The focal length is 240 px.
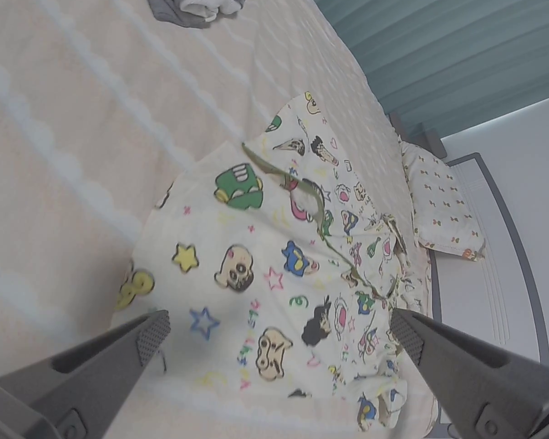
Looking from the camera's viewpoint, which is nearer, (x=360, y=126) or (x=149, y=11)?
(x=149, y=11)

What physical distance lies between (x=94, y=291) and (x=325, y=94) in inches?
21.98

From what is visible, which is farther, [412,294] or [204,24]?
[412,294]

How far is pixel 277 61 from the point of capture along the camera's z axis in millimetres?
364

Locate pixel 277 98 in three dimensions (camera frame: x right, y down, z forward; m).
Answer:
(0.005, -0.182, 0.328)

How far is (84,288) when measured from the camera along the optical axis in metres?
0.117

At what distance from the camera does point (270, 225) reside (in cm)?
23.3

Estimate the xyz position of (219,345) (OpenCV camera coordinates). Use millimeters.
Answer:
(-43, 99, 172)

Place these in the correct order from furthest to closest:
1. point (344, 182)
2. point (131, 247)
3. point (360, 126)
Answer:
point (360, 126) > point (344, 182) > point (131, 247)

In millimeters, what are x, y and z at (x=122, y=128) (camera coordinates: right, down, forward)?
(-118, -68, 155)

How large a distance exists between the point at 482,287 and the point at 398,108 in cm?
127.6

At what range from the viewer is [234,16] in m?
0.309

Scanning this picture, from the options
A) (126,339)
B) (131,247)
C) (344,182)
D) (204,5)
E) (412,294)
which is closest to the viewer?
(126,339)

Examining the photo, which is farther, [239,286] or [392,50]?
[392,50]

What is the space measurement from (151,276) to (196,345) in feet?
0.195

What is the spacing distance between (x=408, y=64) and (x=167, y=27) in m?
1.569

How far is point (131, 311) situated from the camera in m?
0.131

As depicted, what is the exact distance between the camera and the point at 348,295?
0.337m

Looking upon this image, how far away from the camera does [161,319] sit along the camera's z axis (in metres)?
0.097

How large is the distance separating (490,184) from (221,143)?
58.35 inches

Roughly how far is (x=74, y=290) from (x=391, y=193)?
2.630 ft

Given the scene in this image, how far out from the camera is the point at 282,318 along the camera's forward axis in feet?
0.748

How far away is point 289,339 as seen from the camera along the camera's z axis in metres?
0.227
